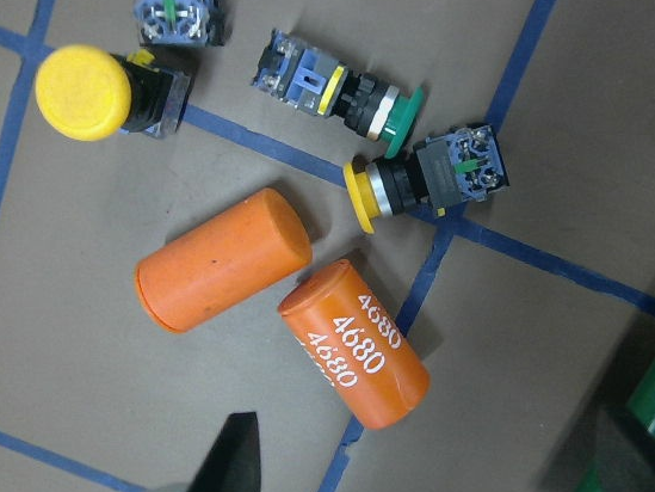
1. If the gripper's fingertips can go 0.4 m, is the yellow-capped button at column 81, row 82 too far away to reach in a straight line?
No.
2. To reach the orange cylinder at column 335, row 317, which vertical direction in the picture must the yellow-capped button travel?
down
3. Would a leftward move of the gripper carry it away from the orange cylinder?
No.
